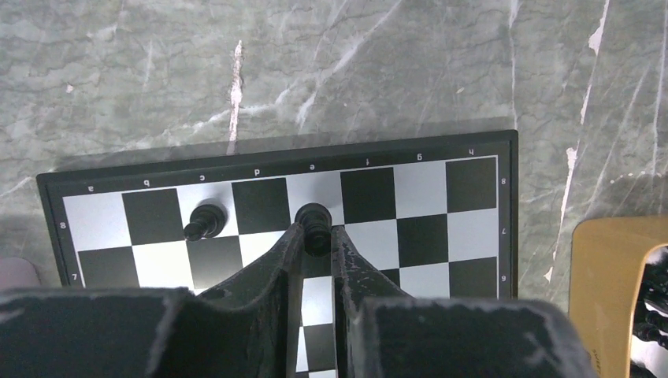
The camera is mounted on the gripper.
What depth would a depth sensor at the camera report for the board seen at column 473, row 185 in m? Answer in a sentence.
The depth of the board seen at column 473, row 185 is 0.207 m.
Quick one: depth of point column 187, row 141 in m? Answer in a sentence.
The camera's distance to point column 187, row 141 comes out to 0.208 m.
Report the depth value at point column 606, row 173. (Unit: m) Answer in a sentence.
Point column 606, row 173 sits 0.228 m from the camera.
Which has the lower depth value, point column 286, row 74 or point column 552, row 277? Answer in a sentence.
Between point column 286, row 74 and point column 552, row 277, the lens is nearest to point column 286, row 74.
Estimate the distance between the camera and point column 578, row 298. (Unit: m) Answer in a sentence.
Relative to the camera, point column 578, row 298 sits at a depth of 0.231 m.
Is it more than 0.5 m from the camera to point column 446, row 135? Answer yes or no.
no
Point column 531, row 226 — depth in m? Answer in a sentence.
The camera's distance to point column 531, row 226 comes out to 0.231 m.
